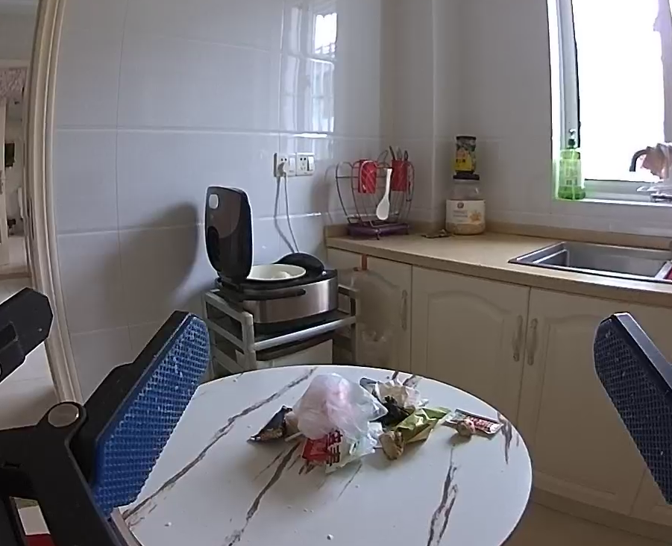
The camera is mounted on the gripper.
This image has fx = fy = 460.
Of the surface at 662,234 and the surface at 323,504, nearest the camera position is the surface at 323,504.
The segment joining the surface at 540,403 and the surface at 501,483 has a length of 79 centimeters.
Checking the surface at 501,483 against the surface at 295,42, the one with less depth is the surface at 501,483.
From where the picture was taken, the surface at 454,135 is about 181 centimeters away.
Along the camera's viewing axis, the surface at 540,403 is 118 centimeters out.
Seen from the camera, the surface at 220,312 lies at a depth of 138 centimeters.
The surface at 295,42 and the surface at 454,135 are 76 centimeters apart.
